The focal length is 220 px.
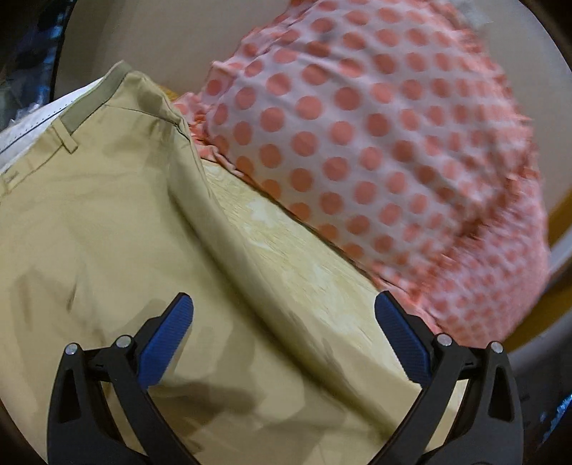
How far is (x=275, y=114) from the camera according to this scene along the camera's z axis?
215 mm

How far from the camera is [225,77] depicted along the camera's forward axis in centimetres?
24.0

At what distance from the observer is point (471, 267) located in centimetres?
30.9

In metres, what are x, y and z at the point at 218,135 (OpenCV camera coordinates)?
(-0.084, -0.124, 0.247)

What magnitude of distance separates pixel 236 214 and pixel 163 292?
119mm

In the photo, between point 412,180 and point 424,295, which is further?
point 424,295

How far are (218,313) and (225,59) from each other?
0.398 metres

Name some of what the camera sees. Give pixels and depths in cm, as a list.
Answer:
- pale yellow bedspread [304, 258]: 24.9 cm

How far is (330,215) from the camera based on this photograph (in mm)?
262

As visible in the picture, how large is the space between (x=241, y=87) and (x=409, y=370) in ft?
0.945

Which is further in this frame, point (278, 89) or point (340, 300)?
point (340, 300)

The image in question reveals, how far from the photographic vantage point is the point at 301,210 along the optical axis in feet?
0.880

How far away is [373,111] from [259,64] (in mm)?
143

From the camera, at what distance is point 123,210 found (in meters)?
0.146

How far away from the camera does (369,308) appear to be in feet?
0.866

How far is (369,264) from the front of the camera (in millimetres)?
287

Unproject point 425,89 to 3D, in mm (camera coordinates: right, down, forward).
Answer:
(169, -176, 181)

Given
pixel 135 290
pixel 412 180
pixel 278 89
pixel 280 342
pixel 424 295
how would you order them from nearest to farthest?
pixel 135 290, pixel 280 342, pixel 278 89, pixel 412 180, pixel 424 295
